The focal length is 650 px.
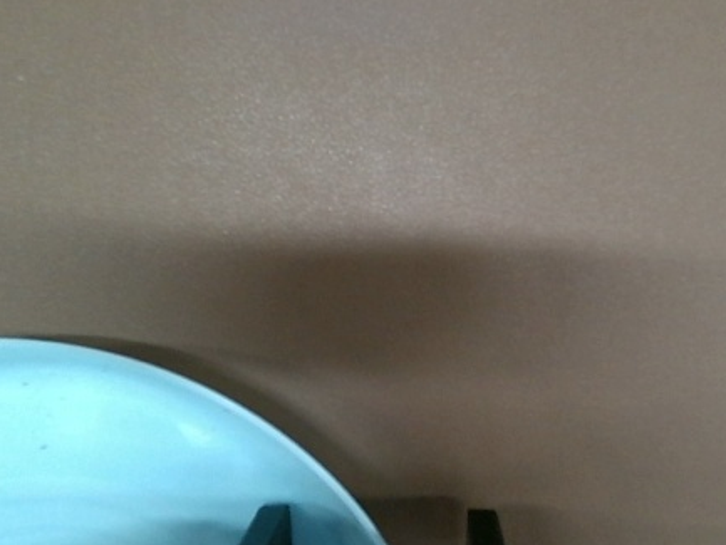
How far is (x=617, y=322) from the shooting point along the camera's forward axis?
0.488 feet

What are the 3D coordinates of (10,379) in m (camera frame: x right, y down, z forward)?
(-0.078, 0.024, 0.150)

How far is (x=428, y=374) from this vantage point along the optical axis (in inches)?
5.97

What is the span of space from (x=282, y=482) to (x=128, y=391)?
0.132ft

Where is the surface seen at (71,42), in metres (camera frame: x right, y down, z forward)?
(-0.063, -0.050, 0.151)

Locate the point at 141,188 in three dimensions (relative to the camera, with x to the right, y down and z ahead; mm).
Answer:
(-49, -19, 152)

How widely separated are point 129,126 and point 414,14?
0.068 meters

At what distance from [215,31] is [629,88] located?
94 mm

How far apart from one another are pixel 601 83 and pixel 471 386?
76 mm

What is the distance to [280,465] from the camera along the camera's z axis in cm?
14.8

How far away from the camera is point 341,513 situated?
0.144 m

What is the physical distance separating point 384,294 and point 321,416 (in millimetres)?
33

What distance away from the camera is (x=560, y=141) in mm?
147

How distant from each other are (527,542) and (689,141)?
104 mm

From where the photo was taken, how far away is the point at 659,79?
0.145 metres

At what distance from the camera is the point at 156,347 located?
15.4cm

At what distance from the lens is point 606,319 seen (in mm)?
149

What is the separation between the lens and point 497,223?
149 millimetres
